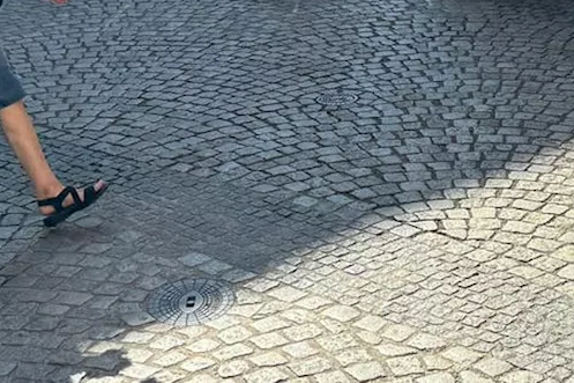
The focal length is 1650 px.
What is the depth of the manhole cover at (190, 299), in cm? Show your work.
Endpoints: (145, 310), (234, 293)
Real size ≈ 28.7 cm
Size in pixels = √((234 − 145)² + (310 − 293)²) = 91 px
Depth = focal length × real size ÷ size in pixels = 1650 × 28.7 ÷ 91 = 520.4 cm
